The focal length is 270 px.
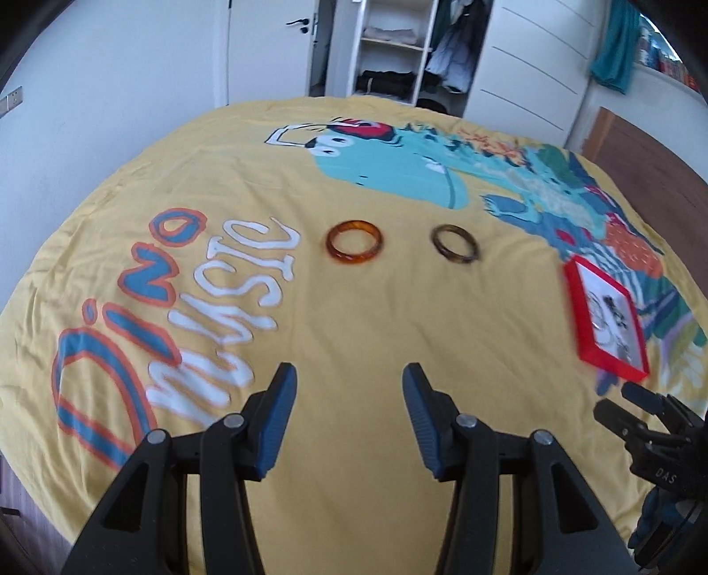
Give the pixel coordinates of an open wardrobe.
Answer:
(394, 49)

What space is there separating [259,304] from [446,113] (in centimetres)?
197.6

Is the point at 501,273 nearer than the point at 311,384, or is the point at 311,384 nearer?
the point at 311,384

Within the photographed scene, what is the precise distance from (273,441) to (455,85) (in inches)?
66.27

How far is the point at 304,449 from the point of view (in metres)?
0.19

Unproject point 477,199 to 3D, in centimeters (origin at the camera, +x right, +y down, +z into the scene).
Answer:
(25.9, -20.3, 48.8)

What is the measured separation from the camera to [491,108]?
1108mm

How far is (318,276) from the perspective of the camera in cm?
31.5

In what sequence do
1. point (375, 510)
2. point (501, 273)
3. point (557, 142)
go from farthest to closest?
point (557, 142) → point (501, 273) → point (375, 510)

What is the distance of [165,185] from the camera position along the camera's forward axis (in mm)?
403

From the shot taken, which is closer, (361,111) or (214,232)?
(214,232)

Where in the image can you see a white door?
[270, 49]

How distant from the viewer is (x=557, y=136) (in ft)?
3.64

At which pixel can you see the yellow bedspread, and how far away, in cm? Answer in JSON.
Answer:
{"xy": [354, 336], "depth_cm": 27.1}

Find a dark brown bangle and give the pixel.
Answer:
(456,244)

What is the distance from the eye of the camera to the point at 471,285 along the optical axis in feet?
1.11

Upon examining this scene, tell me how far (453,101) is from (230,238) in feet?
6.01

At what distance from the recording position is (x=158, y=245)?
1.004ft

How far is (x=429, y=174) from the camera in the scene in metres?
0.52

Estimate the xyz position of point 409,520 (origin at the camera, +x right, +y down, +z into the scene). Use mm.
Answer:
(47, 178, 160)

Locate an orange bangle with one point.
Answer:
(354, 243)

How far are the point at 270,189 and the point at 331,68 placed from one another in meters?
1.74
